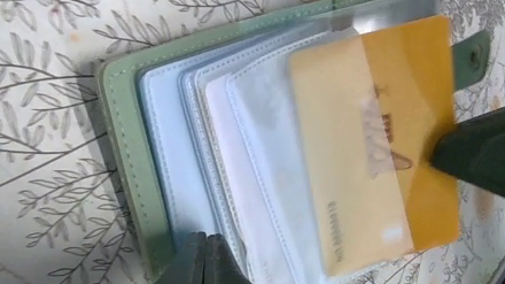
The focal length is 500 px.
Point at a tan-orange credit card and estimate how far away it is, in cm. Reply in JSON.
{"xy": [370, 79], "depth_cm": 16.0}
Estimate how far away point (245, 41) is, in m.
0.15
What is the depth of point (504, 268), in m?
0.36
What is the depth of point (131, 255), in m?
0.14
